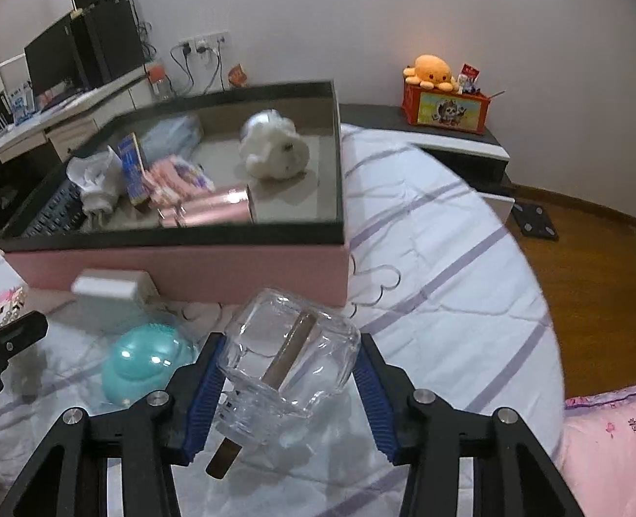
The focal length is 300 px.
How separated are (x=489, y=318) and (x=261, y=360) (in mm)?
131

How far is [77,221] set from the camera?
0.719 ft

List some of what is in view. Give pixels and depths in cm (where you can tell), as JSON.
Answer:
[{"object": "clear glass bottle", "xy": [294, 356]}, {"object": "teal brush", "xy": [148, 361], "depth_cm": 11.6}, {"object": "pink box", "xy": [196, 268], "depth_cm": 14.4}]

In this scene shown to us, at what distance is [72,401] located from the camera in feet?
0.39

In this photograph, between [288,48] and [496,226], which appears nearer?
[496,226]

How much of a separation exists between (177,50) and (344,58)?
0.75m

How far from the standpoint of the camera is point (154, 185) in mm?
177

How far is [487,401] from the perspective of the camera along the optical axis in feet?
0.39

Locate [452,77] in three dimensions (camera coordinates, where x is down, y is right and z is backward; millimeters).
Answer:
(-690, 533, -921)

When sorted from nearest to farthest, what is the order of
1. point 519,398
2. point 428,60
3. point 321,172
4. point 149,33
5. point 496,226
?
point 519,398, point 496,226, point 321,172, point 428,60, point 149,33

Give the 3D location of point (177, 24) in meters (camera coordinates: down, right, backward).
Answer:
(-1.055, -0.585, -0.925)

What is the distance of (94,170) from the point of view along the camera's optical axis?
0.22 metres

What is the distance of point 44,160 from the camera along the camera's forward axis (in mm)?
1455

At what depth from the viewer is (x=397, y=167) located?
0.25 m

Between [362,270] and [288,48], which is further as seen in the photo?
[288,48]

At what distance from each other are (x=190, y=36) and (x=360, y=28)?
73.6 cm

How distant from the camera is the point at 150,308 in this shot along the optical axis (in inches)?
5.88

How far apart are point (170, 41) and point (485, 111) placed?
137.8cm
